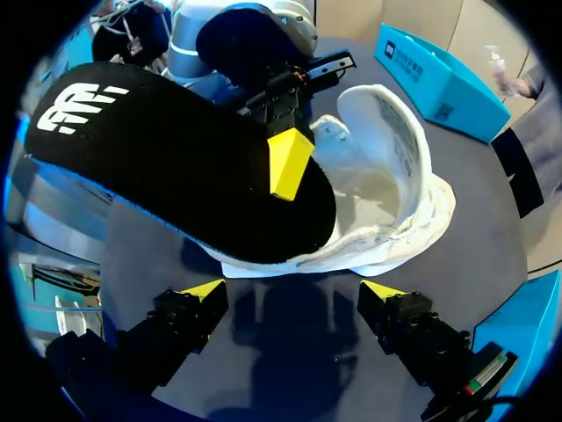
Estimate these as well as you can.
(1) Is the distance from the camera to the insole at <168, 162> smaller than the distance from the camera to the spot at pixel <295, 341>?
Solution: yes
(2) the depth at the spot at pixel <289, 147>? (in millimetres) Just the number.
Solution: 97
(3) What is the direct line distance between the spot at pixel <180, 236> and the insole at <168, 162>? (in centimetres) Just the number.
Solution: 18.9
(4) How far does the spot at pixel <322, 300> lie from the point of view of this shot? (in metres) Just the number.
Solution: 0.180
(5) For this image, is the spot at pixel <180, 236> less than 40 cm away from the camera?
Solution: yes
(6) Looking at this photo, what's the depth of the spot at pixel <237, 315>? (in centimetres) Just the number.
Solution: 17.6
